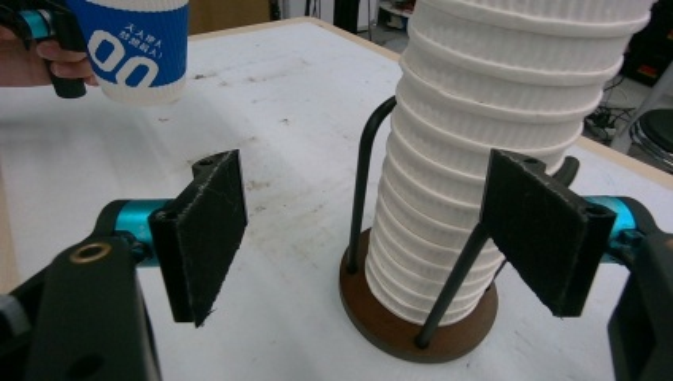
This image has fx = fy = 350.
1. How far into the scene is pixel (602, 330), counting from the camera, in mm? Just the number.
226
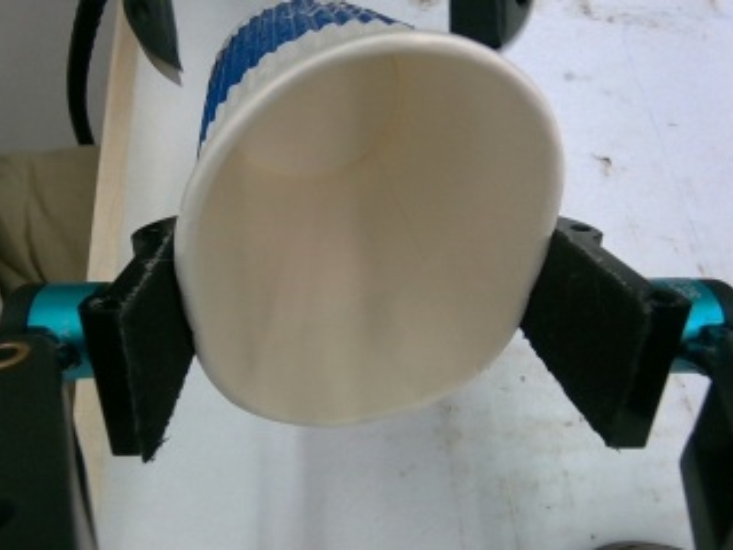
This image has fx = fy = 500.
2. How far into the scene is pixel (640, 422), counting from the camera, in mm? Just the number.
83
